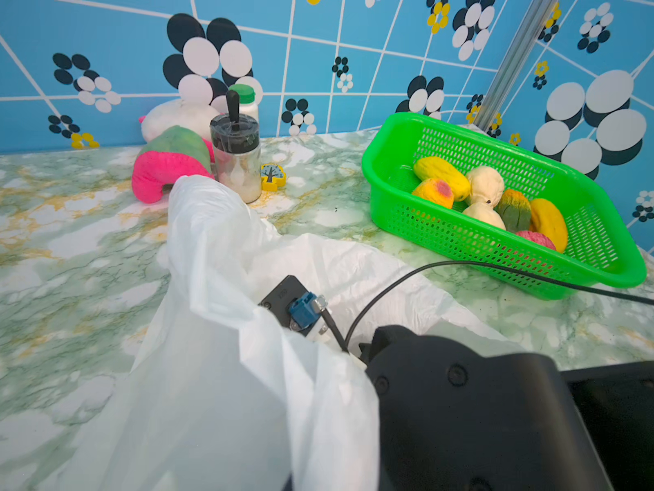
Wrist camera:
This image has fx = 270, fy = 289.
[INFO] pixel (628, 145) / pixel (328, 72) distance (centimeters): 64.7
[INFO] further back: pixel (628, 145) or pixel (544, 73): pixel (544, 73)
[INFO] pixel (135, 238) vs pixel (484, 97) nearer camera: pixel (135, 238)
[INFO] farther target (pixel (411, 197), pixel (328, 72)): pixel (328, 72)
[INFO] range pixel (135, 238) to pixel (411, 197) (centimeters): 36.3
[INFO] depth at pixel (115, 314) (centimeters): 30.1
